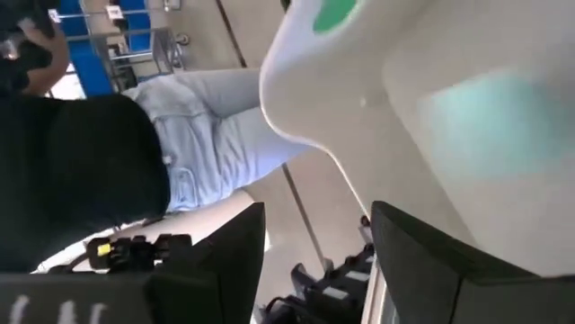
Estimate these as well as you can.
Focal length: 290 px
Measured along the approach axis, the fingertips are short of the mint block at (486, 99) by 4.2 centimetres.
In the plane perpendicular to the gripper's axis, the tool must move to align with the mint block at (486, 99) by 8.3 centimetres right and 3.6 centimetres up.
